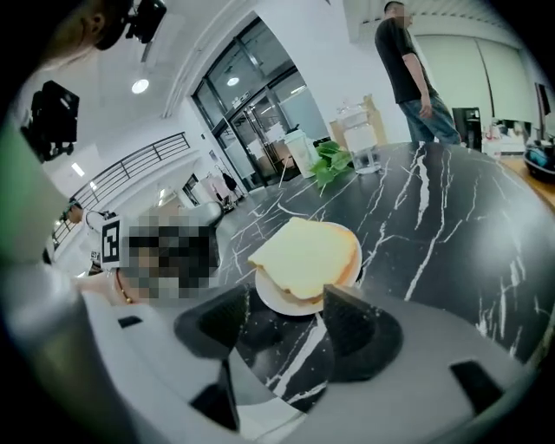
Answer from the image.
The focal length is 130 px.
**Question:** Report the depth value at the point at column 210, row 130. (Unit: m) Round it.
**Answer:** Its depth is about 3.8 m.

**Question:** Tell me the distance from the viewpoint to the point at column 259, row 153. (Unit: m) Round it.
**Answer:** The point at column 259, row 153 sits about 3.8 m away.

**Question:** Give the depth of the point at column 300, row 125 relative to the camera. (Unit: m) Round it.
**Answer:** It's about 2.8 m away.

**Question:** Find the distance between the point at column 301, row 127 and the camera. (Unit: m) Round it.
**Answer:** I'd say 2.8 m.

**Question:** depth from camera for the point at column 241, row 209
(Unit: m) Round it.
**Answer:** Around 3.7 m.

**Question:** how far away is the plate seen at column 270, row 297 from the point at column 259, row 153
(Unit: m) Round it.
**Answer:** 4.3 m

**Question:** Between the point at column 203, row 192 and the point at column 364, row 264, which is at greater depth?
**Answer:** I'd go with the point at column 203, row 192.

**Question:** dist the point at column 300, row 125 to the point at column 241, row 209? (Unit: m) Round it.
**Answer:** That's roughly 2.8 m.

